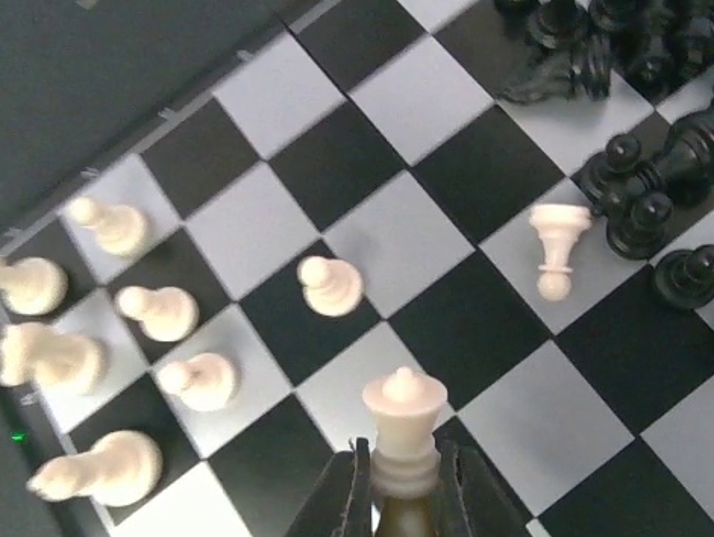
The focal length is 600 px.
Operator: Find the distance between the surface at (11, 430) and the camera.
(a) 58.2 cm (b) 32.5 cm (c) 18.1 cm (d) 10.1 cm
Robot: (c) 18.1 cm
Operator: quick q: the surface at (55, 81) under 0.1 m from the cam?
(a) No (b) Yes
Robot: (a) No
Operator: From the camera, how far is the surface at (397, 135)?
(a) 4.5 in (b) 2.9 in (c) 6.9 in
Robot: (c) 6.9 in
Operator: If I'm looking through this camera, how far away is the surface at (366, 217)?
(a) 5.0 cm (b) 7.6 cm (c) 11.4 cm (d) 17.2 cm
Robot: (d) 17.2 cm
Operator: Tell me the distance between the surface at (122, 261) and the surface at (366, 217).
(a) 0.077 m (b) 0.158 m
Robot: (a) 0.077 m
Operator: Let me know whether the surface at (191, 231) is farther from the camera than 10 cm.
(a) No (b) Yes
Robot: (b) Yes
